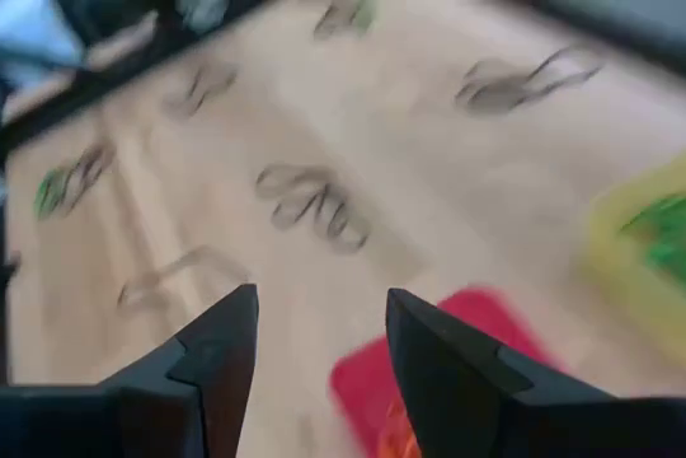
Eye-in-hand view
The horizontal and vertical correction to target the shallow red plastic basket seen at column 362, row 377 is 4.2 centimetres right and 13.7 centimetres down.
With the gripper as reference, the yellow basket seen at column 653, row 298 sits to the right.
Counting only the direction the gripper points, the yellow basket seen at column 653, row 298 is ahead of the jaw tips by 16.4 centimetres.
Projected onto the approach axis, the distance from the fingertips to the shallow red plastic basket seen at column 362, row 377 comes to 13.4 centimetres.
